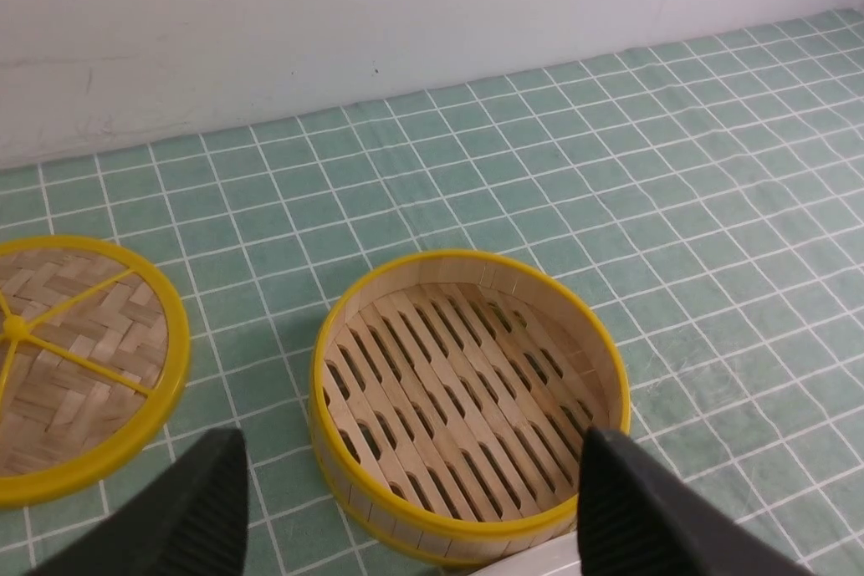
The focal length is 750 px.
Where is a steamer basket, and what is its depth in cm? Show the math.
Position in the image: (467, 262)
Endpoints: (384, 544), (535, 269)
Span in pixels = √((535 - 384)² + (544 - 269)²) = 314 px
True span ≈ 23.0 cm
Distance from the camera = focal length · true span / span in pixels = 750 · 23.0 / 314 = 54.9 cm
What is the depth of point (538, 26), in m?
0.819
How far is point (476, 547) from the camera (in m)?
0.479
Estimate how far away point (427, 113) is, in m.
0.802
